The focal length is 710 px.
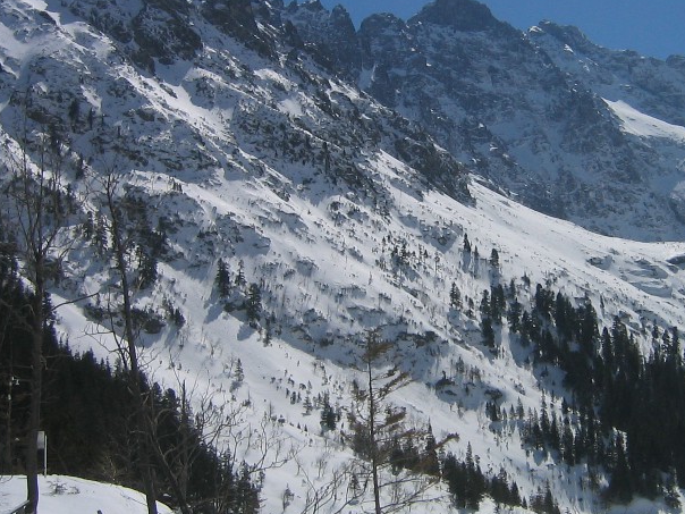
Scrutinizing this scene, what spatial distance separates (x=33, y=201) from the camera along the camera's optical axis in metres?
15.6

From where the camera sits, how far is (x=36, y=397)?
48.8 ft

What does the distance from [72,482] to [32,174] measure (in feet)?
38.7

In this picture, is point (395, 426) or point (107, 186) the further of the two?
point (395, 426)

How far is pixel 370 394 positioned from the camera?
21.8 m

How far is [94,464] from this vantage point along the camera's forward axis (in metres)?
53.3

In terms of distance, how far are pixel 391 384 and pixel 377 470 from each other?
3.48 m

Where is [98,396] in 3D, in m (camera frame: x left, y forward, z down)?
(22.84, 72.59, 13.01)

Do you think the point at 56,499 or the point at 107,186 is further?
the point at 56,499

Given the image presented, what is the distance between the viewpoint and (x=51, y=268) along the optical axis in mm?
15077

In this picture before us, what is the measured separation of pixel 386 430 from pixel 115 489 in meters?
11.9

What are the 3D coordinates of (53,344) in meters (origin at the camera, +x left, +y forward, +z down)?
(26.93, 72.31, 8.00)

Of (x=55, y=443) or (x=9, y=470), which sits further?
(x=55, y=443)

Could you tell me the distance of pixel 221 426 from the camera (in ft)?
65.4

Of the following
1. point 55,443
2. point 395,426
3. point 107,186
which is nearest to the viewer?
point 107,186

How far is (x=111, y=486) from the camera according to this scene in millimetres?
28346

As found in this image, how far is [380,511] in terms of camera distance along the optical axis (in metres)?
21.4

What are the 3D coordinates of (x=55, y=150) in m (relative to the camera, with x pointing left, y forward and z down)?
(5.93, 15.53, -2.27)

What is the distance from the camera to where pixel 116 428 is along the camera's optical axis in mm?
51410

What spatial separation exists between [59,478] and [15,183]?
15.3 m

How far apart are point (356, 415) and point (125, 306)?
10.8 meters

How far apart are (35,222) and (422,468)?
11770 mm

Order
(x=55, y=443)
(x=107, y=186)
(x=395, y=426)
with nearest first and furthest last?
1. (x=107, y=186)
2. (x=395, y=426)
3. (x=55, y=443)
